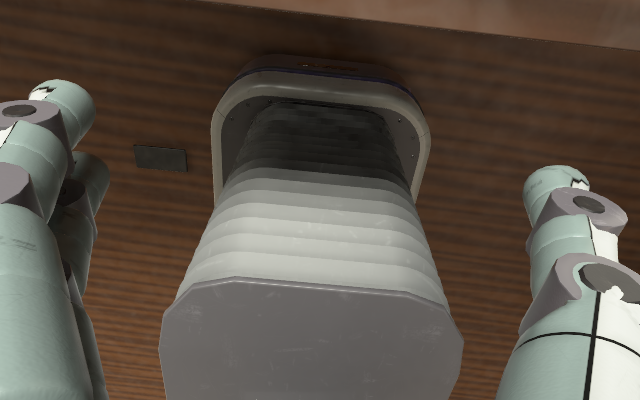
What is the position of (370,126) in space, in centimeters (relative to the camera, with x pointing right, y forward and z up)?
(9.4, 75.2, 13.7)

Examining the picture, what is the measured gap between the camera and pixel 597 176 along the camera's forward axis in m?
1.178

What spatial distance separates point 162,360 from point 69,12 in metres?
0.925

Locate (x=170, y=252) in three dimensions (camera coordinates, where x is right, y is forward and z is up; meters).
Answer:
(-0.511, 1.382, -0.179)

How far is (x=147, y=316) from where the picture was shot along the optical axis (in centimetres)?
156.8

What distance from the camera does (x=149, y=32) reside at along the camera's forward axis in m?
0.986

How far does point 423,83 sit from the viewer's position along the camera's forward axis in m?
1.039

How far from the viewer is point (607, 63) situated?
1.001 metres

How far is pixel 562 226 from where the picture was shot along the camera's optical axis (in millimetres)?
98

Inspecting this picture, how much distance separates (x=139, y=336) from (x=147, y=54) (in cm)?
114.8

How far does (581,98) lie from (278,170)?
911 mm

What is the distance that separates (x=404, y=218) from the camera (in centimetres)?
52.1

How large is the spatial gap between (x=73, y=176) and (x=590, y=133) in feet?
4.229

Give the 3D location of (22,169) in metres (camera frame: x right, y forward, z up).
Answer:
(-0.054, 0.073, 0.006)

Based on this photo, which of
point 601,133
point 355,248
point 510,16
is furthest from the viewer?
point 601,133

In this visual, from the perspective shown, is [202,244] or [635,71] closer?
[202,244]

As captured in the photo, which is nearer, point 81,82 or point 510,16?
point 510,16

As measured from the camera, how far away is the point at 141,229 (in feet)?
4.360

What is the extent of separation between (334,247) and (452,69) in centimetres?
76.4

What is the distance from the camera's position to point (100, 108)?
109.8cm

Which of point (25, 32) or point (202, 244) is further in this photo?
point (25, 32)

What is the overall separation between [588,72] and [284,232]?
97.2cm

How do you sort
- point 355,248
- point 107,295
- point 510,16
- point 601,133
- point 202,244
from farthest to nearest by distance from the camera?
point 107,295 → point 601,133 → point 202,244 → point 355,248 → point 510,16
